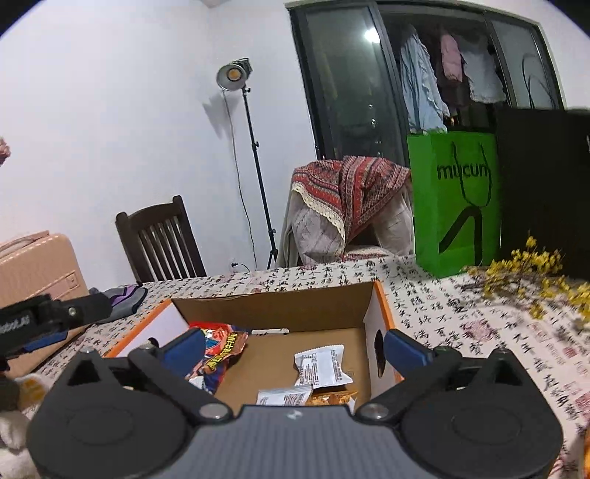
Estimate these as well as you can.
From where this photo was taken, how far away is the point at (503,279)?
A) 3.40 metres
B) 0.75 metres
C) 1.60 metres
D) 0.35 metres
D) 0.35 metres

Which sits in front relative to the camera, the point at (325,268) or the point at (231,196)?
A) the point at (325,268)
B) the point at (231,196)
A) the point at (325,268)

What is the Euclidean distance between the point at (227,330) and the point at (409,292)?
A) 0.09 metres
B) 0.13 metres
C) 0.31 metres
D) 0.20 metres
C) 0.31 metres

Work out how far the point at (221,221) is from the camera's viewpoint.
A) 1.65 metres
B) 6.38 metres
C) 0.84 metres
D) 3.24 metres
A) 1.65 metres

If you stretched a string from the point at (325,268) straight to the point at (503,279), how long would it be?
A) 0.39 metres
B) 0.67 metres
A) 0.39 metres

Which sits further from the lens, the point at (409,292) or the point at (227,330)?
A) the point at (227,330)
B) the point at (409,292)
B) the point at (409,292)

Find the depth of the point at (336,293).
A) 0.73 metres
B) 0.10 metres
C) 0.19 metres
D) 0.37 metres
D) 0.37 metres

